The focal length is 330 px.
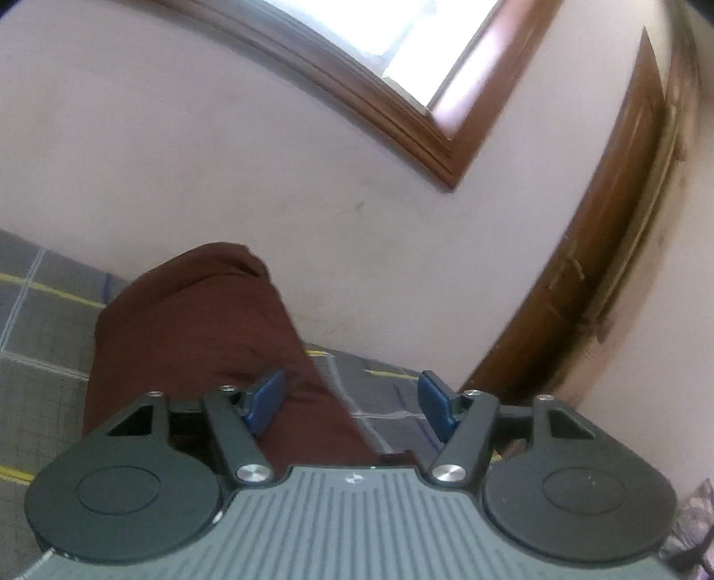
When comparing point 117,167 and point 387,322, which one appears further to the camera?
point 387,322

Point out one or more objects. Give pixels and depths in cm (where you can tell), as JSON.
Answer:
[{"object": "maroon garment", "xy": [196, 338]}, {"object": "window", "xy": [428, 40]}, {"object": "wooden door", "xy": [593, 249], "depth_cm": 93.0}, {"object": "pale wall", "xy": [222, 147], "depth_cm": 35.2}]

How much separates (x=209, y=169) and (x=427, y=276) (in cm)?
43.5

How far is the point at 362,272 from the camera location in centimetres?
55.1

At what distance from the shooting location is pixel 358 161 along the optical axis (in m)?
0.444

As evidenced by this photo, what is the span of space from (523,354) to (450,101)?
827 millimetres

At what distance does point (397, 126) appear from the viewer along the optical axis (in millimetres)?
450

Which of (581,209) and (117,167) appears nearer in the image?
(117,167)

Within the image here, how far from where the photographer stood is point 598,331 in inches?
39.34

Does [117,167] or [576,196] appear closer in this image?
[117,167]

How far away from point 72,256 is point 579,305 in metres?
1.402

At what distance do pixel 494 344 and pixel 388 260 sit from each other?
506 millimetres

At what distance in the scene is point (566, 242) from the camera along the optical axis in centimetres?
83.8

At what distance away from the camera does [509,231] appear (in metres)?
0.698

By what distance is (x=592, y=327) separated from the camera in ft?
3.336

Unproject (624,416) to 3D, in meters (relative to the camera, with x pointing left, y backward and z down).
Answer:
(-1.141, -1.006, 0.491)

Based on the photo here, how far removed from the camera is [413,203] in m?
0.533

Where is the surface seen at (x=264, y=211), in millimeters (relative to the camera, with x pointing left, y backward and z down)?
(124, -422, -120)
